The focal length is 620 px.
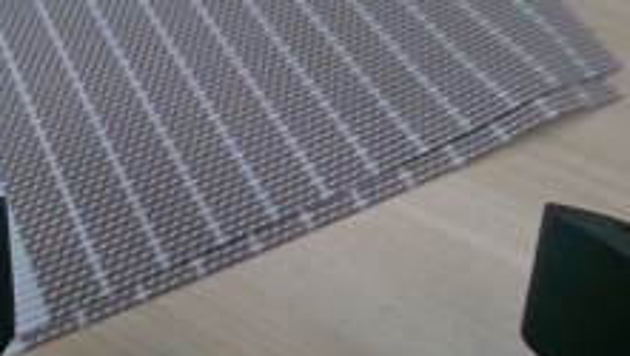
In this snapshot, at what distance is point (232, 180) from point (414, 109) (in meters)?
0.05

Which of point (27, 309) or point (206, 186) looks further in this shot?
point (206, 186)

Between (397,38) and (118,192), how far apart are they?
84mm

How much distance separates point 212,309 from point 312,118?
0.174ft

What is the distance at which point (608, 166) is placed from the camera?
15.7 cm

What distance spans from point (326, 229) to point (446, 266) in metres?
0.03

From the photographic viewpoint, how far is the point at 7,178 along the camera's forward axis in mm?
130

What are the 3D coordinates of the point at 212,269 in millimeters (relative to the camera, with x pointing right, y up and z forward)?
(-22, -19, 128)

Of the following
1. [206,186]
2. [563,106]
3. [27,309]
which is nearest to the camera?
[27,309]

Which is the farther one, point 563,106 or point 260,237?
point 563,106

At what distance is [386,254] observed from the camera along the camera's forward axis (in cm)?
13.6

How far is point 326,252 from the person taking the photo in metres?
0.13

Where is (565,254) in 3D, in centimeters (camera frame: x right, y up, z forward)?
(3.3, -1.1, 9.1)

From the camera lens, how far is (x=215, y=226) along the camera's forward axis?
0.13 m

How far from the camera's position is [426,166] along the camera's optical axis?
0.490ft

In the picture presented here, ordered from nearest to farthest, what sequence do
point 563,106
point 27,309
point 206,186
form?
1. point 27,309
2. point 206,186
3. point 563,106

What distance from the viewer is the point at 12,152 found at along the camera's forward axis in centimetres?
13.4

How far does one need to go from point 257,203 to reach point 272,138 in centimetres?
1.8

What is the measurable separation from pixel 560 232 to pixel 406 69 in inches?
3.14

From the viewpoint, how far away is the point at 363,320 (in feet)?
0.42

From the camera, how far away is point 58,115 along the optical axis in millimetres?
141

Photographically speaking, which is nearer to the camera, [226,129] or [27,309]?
[27,309]

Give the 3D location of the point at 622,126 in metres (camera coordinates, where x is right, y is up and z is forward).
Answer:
(0.073, 0.012, 0.164)
